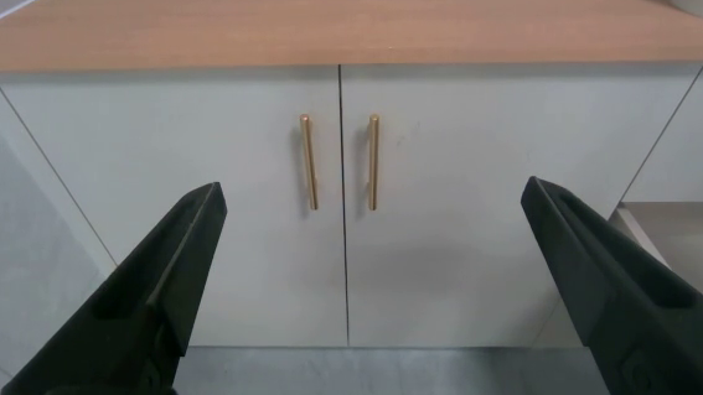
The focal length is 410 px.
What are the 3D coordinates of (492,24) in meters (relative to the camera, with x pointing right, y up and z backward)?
(0.152, 0.186, -0.437)

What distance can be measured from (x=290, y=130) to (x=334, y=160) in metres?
0.07

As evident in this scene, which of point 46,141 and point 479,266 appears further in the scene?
point 479,266

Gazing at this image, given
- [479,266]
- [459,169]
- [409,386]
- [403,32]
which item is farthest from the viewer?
[409,386]

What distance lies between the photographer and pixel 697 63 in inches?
16.57

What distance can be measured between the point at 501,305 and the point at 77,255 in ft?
2.35

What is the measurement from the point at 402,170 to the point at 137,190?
1.139ft

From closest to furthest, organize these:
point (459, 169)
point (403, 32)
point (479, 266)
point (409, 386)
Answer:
point (403, 32), point (459, 169), point (479, 266), point (409, 386)

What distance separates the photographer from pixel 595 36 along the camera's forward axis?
414 millimetres

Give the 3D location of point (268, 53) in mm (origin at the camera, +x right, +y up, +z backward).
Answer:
(-81, 139, -394)

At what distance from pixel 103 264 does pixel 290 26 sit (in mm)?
491

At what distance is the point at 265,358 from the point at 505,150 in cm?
70.2

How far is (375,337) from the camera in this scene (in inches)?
31.33

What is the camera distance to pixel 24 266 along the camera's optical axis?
1.667ft

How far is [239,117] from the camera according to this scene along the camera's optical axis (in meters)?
0.45

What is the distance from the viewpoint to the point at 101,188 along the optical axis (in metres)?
0.52

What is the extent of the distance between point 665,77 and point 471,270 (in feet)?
1.19

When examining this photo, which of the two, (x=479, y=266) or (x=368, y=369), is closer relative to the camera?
(x=479, y=266)

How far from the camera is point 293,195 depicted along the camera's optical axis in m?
0.53

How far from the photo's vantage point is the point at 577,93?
0.44 m

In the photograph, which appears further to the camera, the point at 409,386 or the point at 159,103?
the point at 409,386

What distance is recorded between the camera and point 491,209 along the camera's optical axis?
561 millimetres

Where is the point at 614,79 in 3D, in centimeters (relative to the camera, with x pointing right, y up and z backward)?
(27.9, 12.5, -43.1)
